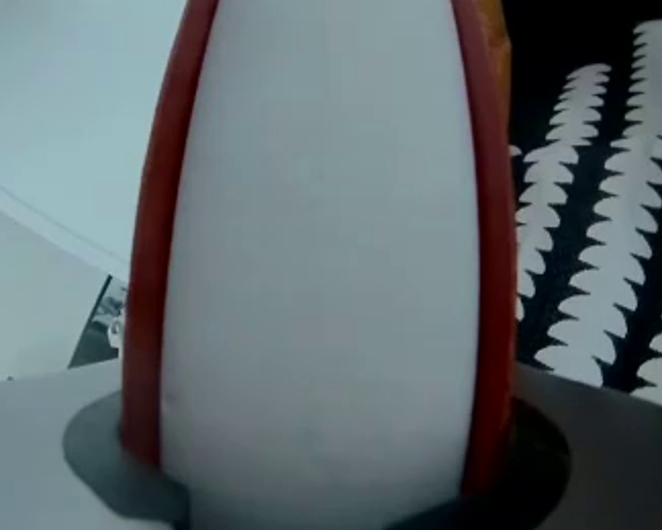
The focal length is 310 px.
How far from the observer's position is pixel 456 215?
6.1 centimetres

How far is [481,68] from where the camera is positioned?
0.204 feet

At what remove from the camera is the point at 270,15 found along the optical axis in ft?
0.184

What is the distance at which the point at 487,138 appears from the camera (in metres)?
0.063

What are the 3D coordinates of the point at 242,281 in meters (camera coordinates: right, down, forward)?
(-0.016, 0.003, 0.056)

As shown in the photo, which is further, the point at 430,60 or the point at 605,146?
the point at 605,146

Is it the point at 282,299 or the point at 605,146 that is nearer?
the point at 282,299

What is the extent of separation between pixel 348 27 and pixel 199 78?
37 mm

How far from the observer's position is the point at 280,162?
0.186 ft

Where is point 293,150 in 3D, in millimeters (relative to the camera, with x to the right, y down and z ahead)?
(-7, -22, 57)

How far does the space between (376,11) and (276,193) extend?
52mm

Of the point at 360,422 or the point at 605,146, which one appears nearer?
the point at 360,422

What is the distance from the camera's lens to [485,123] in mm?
63

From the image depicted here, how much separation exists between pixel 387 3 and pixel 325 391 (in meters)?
0.090

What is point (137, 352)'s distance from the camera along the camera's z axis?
0.191 feet

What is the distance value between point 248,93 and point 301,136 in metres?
0.015

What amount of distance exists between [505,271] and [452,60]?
0.051 metres

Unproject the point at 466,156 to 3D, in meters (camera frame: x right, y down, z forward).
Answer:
(0.030, -0.023, 0.062)

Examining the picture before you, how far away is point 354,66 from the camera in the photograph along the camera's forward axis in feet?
0.190

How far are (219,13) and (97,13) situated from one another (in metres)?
0.956

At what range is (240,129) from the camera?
5.6cm
